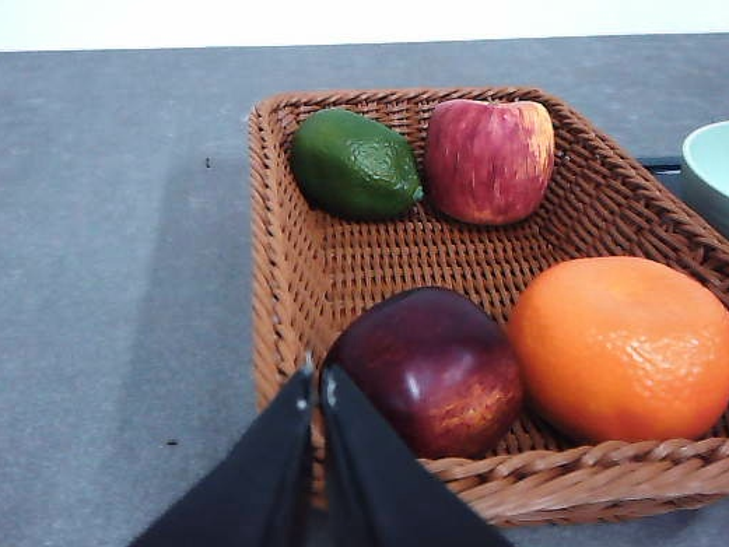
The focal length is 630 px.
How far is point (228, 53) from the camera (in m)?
0.681
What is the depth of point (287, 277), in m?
0.240
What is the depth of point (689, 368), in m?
0.202
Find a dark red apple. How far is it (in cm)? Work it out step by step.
Position in the image: (433, 367)
Edges: (376, 305), (502, 437)
Size in pixels = sqrt((502 - 376)^2 + (437 - 305)^2) = 182 px
Real size ≈ 5.9 cm
Depth = focal length * real size / size in pixels = 630 * 5.9 / 182 = 20.4 cm
